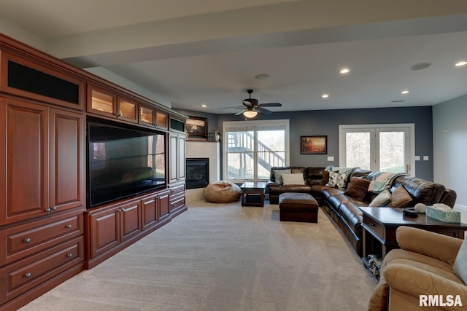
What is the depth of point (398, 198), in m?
2.648
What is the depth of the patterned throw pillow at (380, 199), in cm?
287.3
